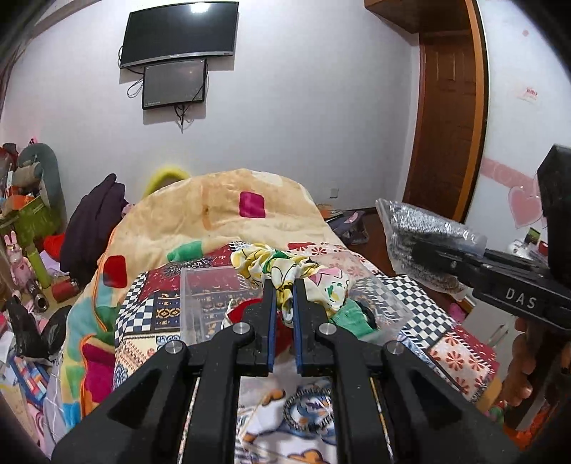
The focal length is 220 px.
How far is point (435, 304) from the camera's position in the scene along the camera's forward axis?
1.099 feet

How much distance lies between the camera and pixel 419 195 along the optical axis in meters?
1.869

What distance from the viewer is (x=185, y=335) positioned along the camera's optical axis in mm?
170

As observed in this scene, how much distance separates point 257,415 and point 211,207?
567mm

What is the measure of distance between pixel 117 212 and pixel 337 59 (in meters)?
1.719

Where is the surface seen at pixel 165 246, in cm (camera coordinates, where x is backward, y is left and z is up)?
(-53.2, 32.7, -4.2)

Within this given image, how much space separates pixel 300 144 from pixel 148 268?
4.451ft

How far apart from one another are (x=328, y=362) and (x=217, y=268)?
0.234 m

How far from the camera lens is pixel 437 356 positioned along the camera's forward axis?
231 millimetres

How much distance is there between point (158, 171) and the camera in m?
1.229

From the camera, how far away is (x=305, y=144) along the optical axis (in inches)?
60.53

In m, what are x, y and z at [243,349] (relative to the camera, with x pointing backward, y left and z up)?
(-0.070, 0.015, -0.043)

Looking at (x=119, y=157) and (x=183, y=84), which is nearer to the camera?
(x=183, y=84)

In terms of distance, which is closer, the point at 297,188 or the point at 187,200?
the point at 187,200

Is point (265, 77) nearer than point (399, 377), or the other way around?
point (399, 377)

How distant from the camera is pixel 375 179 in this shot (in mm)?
1954

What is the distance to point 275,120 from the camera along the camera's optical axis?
4.505 ft
